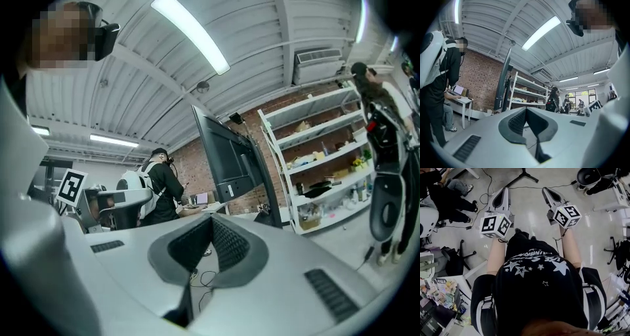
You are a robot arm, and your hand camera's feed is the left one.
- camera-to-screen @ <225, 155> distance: 0.66 m.
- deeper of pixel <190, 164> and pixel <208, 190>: Pixel <190, 164>.
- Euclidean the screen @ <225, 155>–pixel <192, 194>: 2.27 m.
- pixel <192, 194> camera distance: 2.68 m.
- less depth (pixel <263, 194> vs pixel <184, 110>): Pixel <263, 194>.
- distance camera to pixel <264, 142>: 1.81 m.
